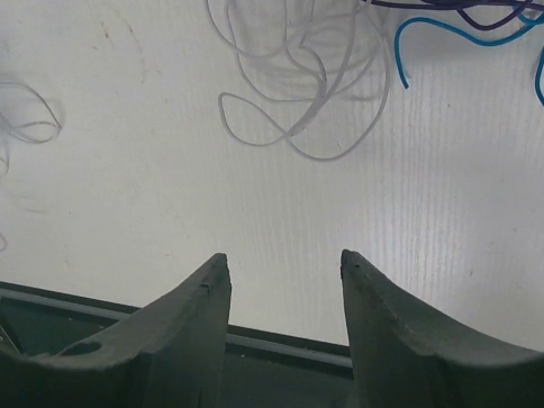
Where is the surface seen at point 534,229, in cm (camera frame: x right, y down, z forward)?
(13.8, 1.4, 22.3)

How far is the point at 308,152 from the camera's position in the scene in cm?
24.3

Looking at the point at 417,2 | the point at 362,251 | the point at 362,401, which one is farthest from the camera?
the point at 362,251

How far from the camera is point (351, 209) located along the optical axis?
10.05 inches

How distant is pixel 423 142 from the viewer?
0.22 m

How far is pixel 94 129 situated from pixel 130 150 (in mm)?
27

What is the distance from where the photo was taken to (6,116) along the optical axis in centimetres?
31.0

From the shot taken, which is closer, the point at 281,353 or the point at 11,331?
the point at 281,353

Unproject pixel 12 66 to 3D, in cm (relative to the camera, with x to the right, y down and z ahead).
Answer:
(-16.5, -8.7, 28.2)

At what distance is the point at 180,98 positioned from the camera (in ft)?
0.83

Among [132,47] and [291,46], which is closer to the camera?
[291,46]

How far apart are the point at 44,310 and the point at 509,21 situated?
471 millimetres

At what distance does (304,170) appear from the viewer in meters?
0.25

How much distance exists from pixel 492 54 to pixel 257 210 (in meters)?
0.16

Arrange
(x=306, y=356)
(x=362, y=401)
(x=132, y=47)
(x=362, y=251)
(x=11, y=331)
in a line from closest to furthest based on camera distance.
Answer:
(x=362, y=401)
(x=132, y=47)
(x=362, y=251)
(x=306, y=356)
(x=11, y=331)

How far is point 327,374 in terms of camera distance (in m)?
0.36

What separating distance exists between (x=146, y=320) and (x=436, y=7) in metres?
0.16

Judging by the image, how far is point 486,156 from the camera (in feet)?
0.69

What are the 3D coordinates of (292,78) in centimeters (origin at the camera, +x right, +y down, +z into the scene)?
(1.0, -6.4, 22.2)

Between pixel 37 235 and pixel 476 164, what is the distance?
0.35 m

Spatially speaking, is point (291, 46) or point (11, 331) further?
point (11, 331)

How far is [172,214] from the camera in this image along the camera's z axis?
1.017 feet

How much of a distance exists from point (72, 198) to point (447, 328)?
31.8 cm
